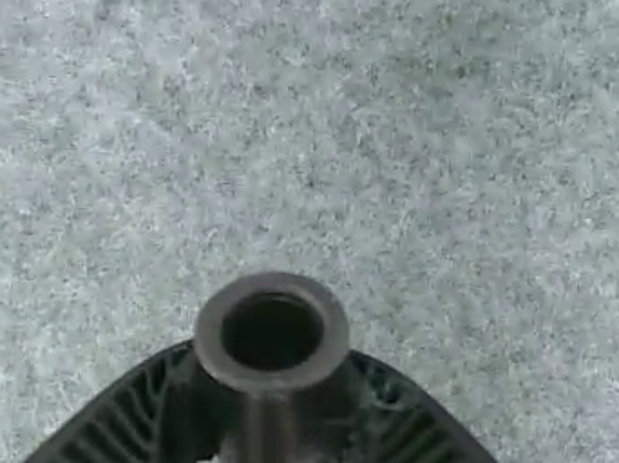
What distance is point (583, 349) from the camera at? Answer in centimetres. Just the number.
24.7
Please determine how far apart point (424, 178) and point (46, 228) are. Answer in centimetres. Just the number.
11.5
Find out if point (53, 268) is farther than 46 cm from the camera
No
what depth is point (424, 178) at
Answer in centimetres. Just the number.
24.9
